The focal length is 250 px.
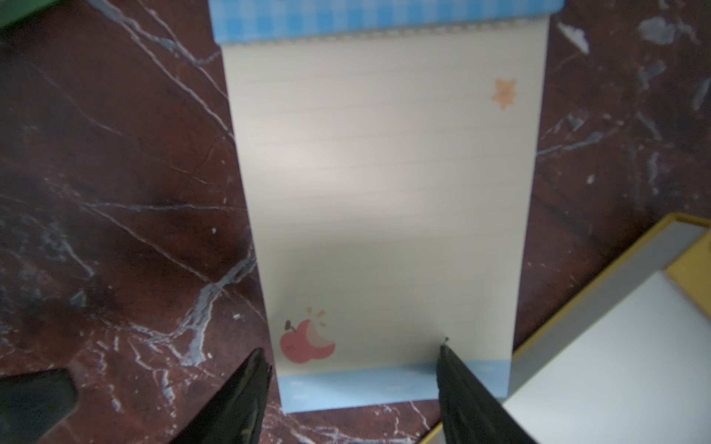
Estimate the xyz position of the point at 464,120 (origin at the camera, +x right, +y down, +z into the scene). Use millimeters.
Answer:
(37, -29, 80)

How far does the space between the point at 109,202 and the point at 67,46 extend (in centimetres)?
4.9

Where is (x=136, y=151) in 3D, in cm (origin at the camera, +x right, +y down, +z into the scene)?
(-7.8, -2.3, 9.1)

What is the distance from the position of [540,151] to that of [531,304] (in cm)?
6.0

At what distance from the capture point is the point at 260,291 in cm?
10.4

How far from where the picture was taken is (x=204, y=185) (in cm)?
9.4

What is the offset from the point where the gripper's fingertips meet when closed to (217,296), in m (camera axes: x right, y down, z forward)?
(-0.056, -0.020, 0.010)

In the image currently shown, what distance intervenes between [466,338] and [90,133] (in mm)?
159

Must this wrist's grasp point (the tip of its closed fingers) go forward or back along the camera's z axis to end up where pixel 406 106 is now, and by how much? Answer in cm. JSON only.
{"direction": "back", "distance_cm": 1.8}

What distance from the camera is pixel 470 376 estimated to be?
77 mm

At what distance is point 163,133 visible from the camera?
0.294 ft

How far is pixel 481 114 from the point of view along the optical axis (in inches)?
3.14

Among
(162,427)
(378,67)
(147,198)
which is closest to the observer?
(378,67)

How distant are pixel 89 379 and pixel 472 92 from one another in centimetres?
19.3

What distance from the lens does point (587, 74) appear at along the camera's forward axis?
0.087m

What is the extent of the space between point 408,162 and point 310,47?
0.043 m

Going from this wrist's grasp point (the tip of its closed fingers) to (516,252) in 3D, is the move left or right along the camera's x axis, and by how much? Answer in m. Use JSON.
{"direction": "right", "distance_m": 0.061}

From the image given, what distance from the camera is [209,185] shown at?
9.4 cm

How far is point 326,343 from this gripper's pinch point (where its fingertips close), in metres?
0.012

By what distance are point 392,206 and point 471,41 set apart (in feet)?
0.167

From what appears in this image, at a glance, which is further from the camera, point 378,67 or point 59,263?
point 59,263

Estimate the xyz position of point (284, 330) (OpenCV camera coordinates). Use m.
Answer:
(-0.026, 0.042, 0.101)

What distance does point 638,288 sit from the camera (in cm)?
9.1

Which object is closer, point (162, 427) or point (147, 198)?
point (147, 198)

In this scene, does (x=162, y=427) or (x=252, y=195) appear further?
(x=162, y=427)

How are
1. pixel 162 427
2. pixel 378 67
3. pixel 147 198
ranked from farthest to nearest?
pixel 162 427 > pixel 147 198 > pixel 378 67

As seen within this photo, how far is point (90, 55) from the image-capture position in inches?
3.29
